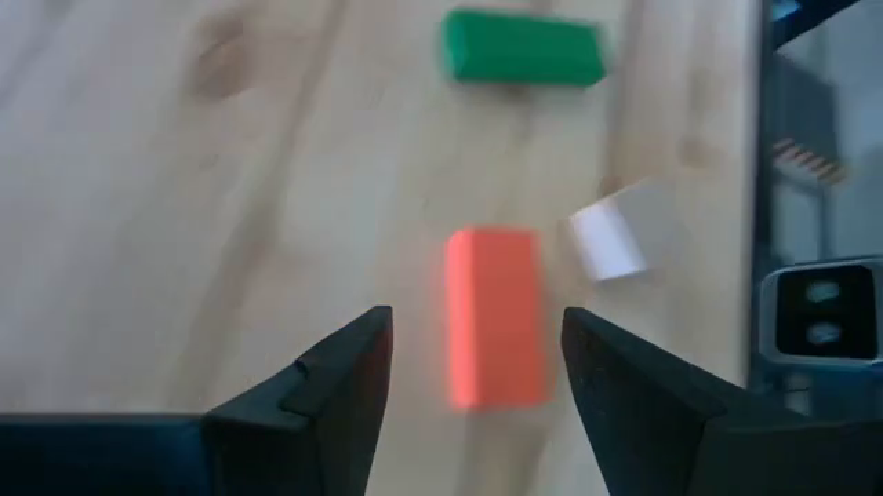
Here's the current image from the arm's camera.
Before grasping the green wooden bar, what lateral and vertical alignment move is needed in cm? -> 2.2 cm right; 7.2 cm up
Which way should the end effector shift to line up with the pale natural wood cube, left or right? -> right
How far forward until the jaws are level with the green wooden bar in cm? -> roughly 10.6 cm
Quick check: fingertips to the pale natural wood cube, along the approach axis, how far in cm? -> roughly 7.4 cm
